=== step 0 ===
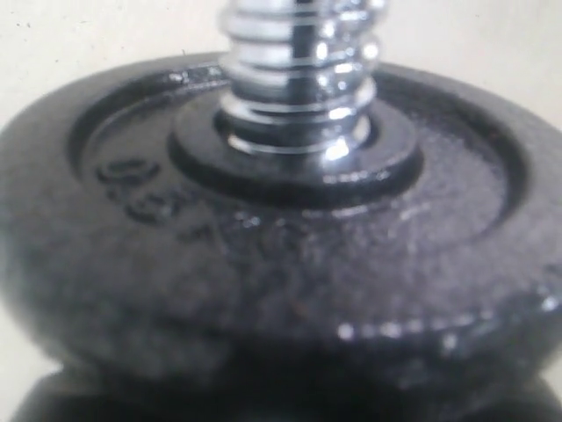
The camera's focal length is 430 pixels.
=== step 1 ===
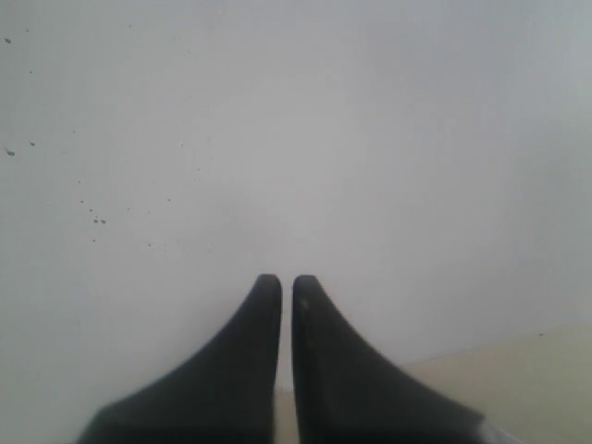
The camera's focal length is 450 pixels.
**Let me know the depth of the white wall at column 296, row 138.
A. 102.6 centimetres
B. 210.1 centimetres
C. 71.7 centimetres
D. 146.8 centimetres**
C

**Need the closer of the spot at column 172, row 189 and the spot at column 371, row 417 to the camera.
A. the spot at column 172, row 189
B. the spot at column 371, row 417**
B

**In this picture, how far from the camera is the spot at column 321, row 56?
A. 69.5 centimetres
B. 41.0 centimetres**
A

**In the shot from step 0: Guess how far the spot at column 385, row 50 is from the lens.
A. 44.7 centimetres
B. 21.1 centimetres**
B

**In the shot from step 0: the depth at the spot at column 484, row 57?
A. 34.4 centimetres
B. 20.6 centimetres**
B

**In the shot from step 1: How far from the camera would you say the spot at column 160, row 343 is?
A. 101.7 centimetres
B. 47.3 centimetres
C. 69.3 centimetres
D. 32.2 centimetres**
C

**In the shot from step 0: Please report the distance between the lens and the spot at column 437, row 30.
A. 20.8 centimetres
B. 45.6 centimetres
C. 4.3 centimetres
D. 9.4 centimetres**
A

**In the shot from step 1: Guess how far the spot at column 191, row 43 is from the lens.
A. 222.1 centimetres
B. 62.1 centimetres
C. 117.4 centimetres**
B

